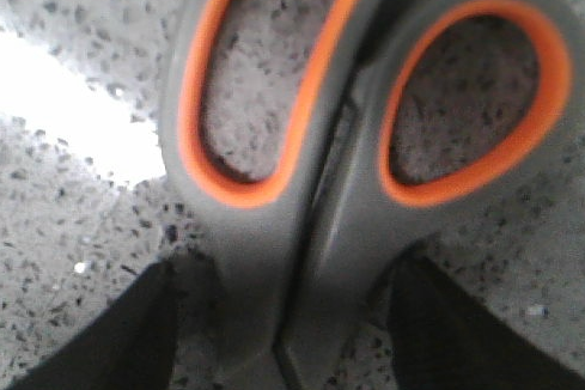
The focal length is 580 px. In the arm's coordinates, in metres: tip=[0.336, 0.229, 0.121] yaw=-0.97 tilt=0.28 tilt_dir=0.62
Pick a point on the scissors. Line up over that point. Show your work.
Scissors: pixel (294, 214)
Where the gripper would land: (290, 299)
Offset right in the picture ≈ 0.001 m
Offset up in the picture ≈ 0.017 m
Picture right, in the arm's axes = (cos(yaw), sin(yaw)) = (cos(-0.97), sin(-0.97)) = (0.565, -0.825)
Picture up, in the arm's axes = (-sin(yaw), cos(yaw)) = (0.825, 0.565)
Move = offset right × picture right + offset up × picture up = 0.001 × (0.565, -0.825) + 0.017 × (0.825, 0.565) = (0.015, 0.009) m
Goal = tip + move = (0.336, 0.229) + (0.015, 0.009) = (0.351, 0.238) m
Distance to move = √(0.015² + 0.009²) = 0.017 m
Lined up to begin with (within 0.02 m)? 0.017 < 0.02, so yes
